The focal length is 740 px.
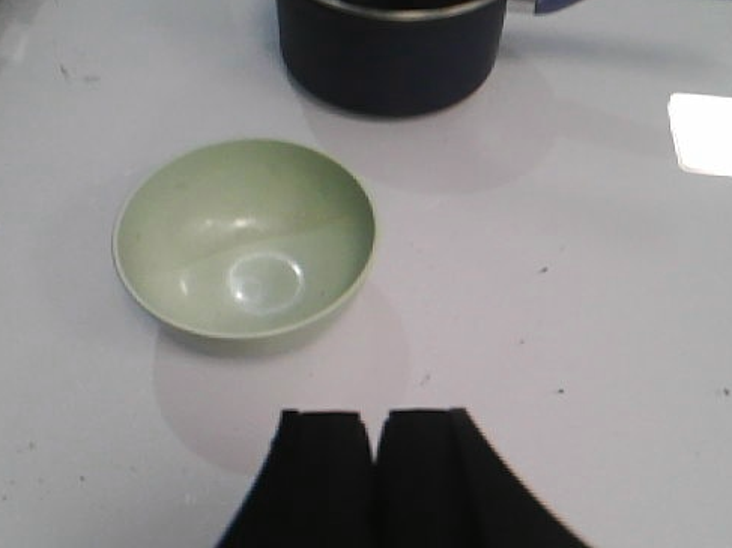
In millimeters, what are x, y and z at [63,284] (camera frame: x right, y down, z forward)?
(-173, 6, 424)

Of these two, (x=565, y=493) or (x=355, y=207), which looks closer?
(x=565, y=493)

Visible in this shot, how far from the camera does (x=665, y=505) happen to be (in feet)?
1.190

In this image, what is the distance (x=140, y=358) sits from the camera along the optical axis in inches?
15.71

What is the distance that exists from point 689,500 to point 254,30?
17.10 inches

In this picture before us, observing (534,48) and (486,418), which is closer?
(486,418)

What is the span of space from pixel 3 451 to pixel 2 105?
257 millimetres

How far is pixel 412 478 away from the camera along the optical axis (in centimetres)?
10.0

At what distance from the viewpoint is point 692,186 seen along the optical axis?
0.490m

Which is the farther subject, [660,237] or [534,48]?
[534,48]

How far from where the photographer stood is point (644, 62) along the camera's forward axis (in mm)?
565

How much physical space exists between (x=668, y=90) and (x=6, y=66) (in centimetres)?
47.9

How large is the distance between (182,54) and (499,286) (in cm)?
29.5

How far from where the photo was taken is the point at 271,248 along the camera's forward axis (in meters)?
0.448

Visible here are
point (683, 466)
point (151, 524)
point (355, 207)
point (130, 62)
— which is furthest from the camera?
point (130, 62)

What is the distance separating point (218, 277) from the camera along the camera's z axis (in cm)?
43.3

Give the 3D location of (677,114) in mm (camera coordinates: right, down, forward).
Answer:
(221, -113, 530)

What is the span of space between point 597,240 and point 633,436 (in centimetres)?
12.8

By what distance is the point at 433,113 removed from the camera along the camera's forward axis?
1.714ft

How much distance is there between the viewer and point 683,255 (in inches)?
17.91

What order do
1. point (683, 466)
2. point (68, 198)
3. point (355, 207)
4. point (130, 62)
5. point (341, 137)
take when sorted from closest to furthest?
point (683, 466) → point (355, 207) → point (68, 198) → point (341, 137) → point (130, 62)

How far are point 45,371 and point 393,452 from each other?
1.095ft

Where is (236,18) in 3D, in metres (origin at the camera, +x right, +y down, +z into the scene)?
(-0.101, -0.199, 0.577)
